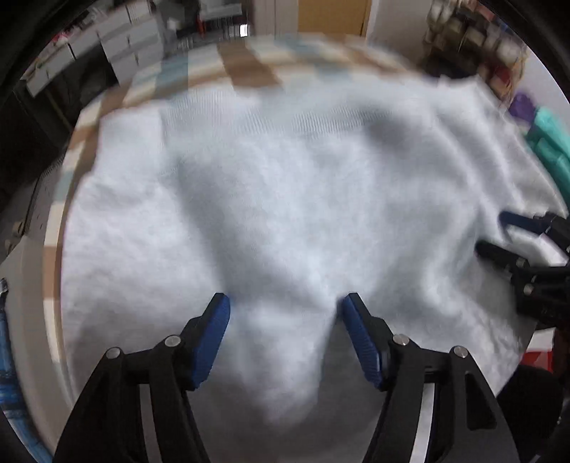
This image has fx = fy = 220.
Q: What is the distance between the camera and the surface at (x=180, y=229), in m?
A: 0.123 m
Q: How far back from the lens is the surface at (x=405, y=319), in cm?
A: 10.6 cm
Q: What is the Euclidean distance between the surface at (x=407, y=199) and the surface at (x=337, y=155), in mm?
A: 54 mm
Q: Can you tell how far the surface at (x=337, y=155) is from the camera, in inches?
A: 5.1 in
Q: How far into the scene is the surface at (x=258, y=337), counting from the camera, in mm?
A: 107 mm
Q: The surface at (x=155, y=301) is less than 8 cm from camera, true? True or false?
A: False
